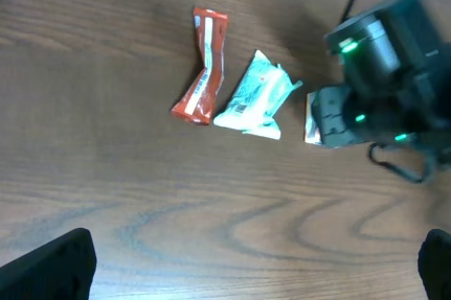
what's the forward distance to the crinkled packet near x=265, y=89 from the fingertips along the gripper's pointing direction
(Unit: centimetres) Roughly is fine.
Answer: 35 cm
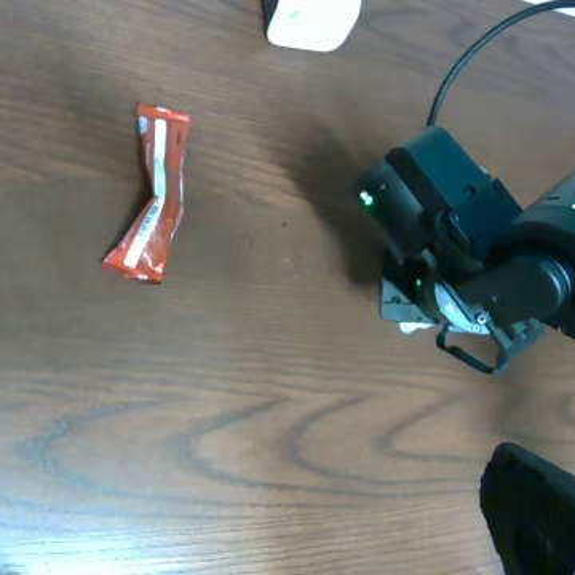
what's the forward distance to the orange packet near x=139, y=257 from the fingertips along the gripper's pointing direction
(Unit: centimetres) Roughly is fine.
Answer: 33 cm
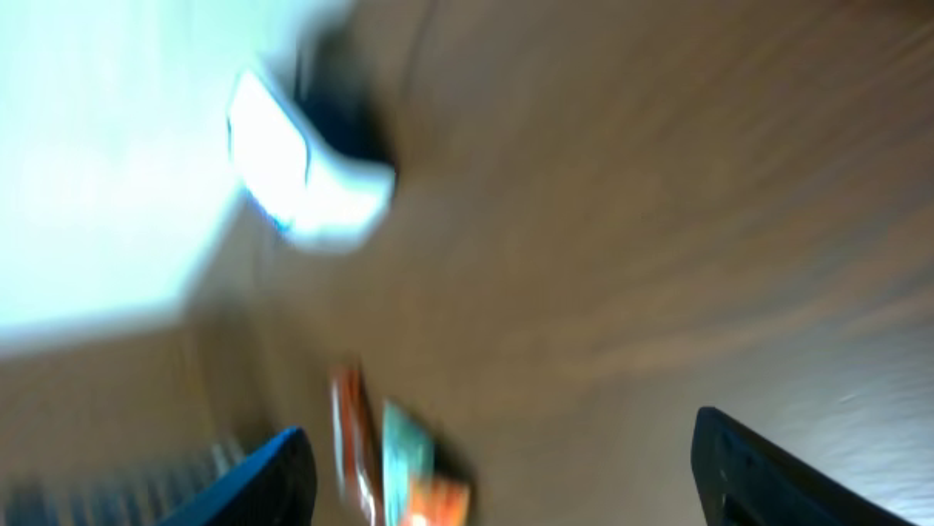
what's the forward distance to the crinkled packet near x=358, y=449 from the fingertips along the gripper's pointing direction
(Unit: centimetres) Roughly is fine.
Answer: 29 cm
